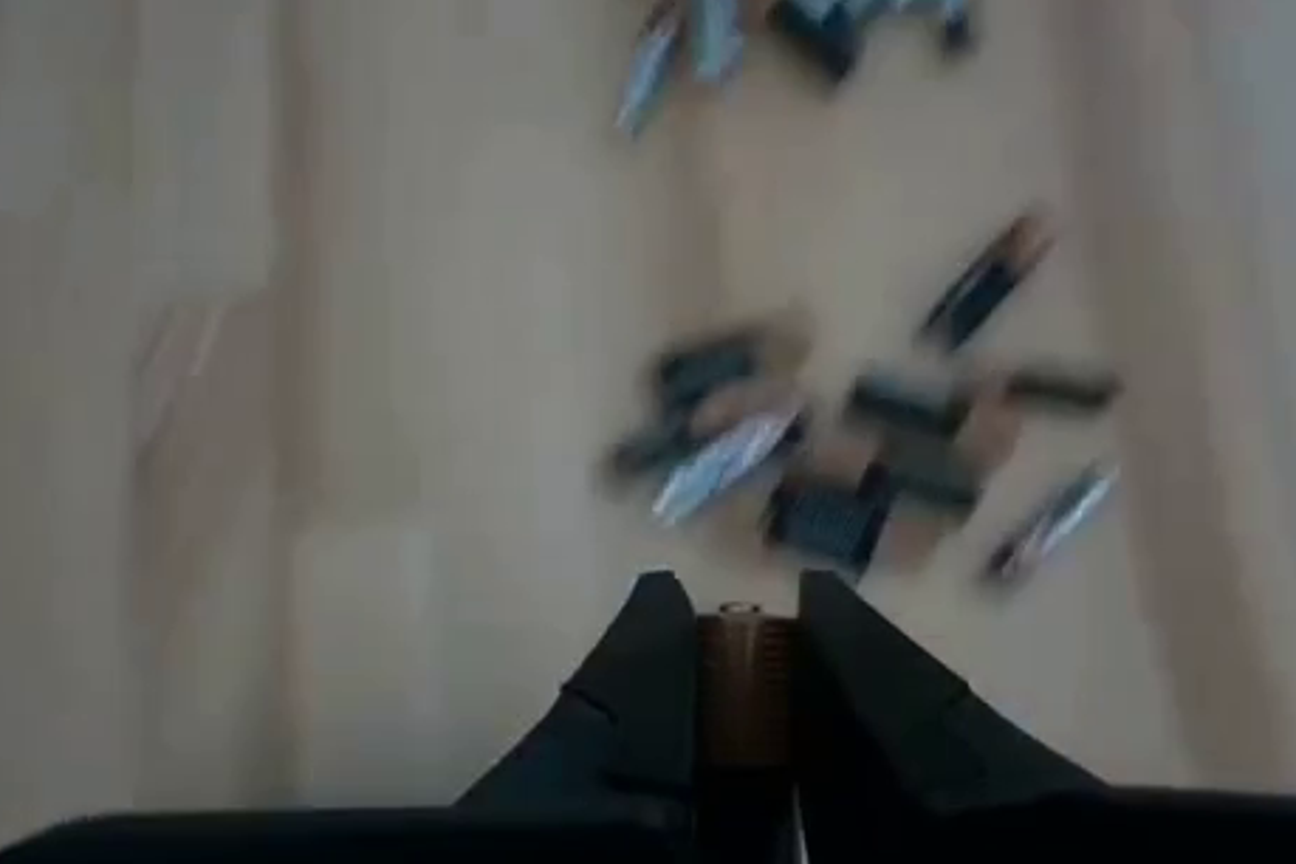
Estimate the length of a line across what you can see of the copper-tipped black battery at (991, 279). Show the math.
Real size ≈ 5.2 cm
Endpoints: (931, 340), (1047, 224)
Apparent size = sqrt((1047 - 931)^2 + (340 - 224)^2) = 164 px
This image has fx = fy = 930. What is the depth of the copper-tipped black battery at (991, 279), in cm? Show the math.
Depth = focal length * real size / apparent size = 930 * 5.2 / 164 = 29.5 cm
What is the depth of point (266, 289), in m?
0.29
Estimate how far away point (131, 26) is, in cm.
30.8
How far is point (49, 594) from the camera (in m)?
0.28
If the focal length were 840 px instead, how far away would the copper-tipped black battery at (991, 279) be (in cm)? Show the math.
Depth = focal length * real size / apparent size = 840 * 5.2 / 164 = 26.6 cm
